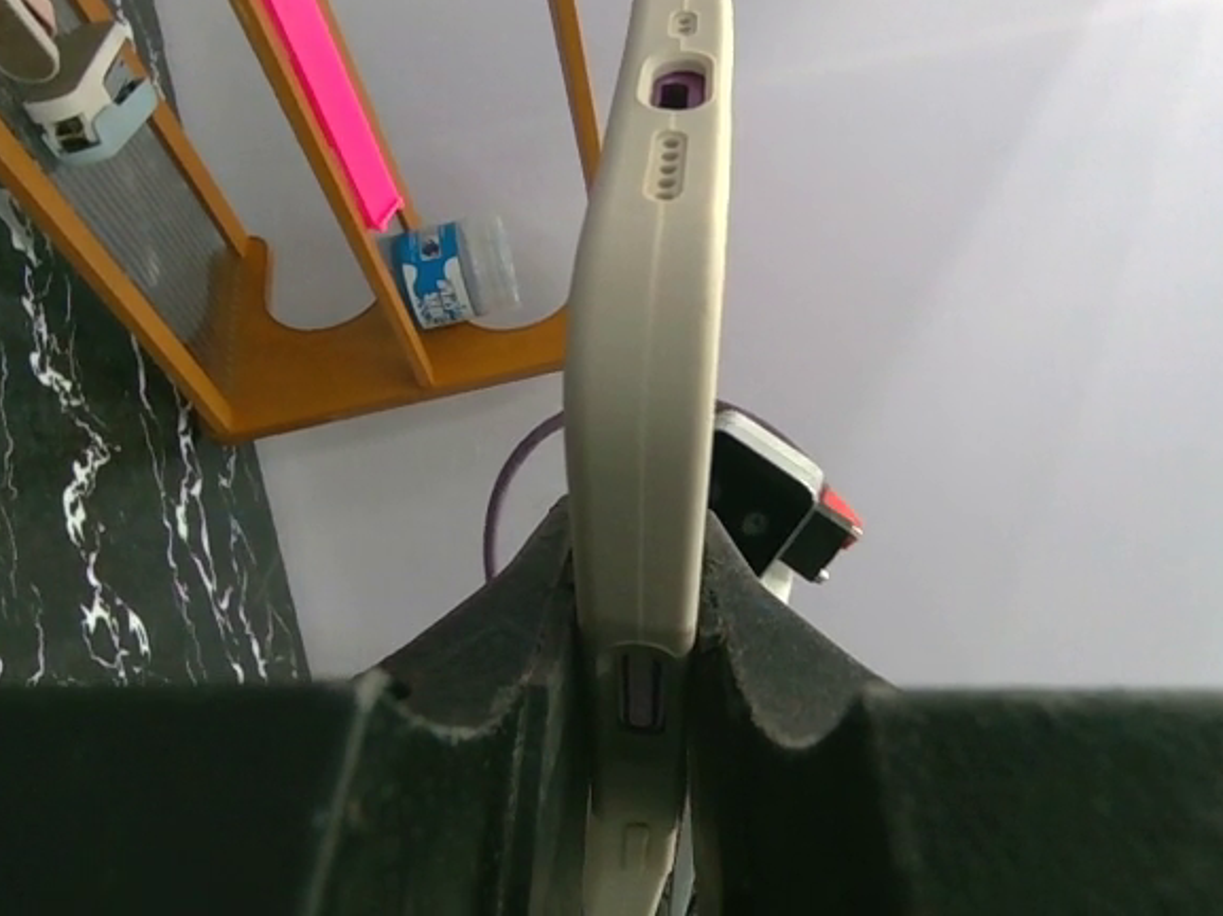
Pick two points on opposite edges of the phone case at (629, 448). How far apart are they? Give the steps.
Real size ≈ 1.3 cm
Opposite edges: (566, 444), (710, 455)
Size in pixels = √((710 − 566)² + (455 − 444)²) = 144 px
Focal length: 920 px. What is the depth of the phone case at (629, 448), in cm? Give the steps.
Depth = focal length × real size ÷ size in pixels = 920 × 1.3 ÷ 144 = 8.3 cm
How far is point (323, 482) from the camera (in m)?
0.731
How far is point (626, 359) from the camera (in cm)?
7.9
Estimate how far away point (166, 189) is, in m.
0.594
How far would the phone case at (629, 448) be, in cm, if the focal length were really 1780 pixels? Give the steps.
Depth = focal length × real size ÷ size in pixels = 1780 × 1.3 ÷ 144 = 16.1 cm
